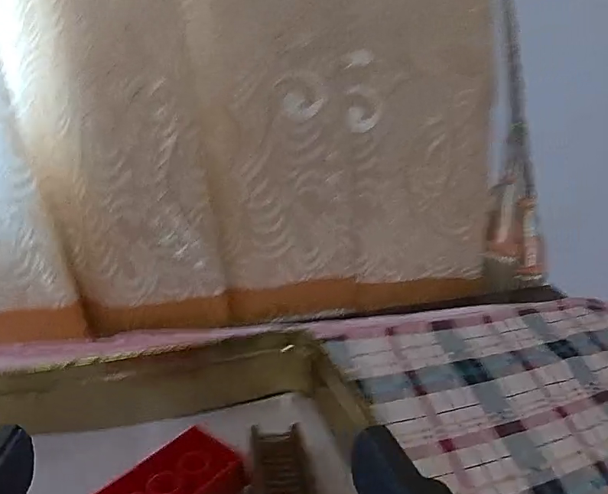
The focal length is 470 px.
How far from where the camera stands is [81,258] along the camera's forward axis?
0.293 meters

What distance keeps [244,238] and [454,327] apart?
16.3 cm

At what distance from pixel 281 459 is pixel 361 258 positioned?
0.615ft

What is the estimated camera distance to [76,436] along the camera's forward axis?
0.207m

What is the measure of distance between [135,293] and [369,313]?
0.171 m

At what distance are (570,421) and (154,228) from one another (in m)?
0.283

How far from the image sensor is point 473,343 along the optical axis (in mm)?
306

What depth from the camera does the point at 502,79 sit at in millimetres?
362

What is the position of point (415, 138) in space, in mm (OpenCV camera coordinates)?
(77, -73, 307)

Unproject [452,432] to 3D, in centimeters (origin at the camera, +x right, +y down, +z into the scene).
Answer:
(8.3, 9.4, 22.8)

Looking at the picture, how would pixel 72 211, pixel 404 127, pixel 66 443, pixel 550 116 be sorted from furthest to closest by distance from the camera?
pixel 550 116
pixel 404 127
pixel 72 211
pixel 66 443

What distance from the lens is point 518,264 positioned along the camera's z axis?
1.316ft

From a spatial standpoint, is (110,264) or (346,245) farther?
(346,245)

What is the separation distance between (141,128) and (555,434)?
0.976ft

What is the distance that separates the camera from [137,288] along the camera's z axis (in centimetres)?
30.4

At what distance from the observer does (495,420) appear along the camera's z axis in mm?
235

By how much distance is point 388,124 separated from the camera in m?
0.298

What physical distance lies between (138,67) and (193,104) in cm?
4.0

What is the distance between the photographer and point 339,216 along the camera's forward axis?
1.038ft

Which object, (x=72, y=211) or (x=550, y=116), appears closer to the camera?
(x=72, y=211)

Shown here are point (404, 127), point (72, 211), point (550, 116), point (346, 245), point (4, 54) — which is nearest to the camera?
point (4, 54)

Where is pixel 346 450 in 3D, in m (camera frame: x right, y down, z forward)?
(0.022, 0.090, 0.198)

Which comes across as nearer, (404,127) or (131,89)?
(131,89)
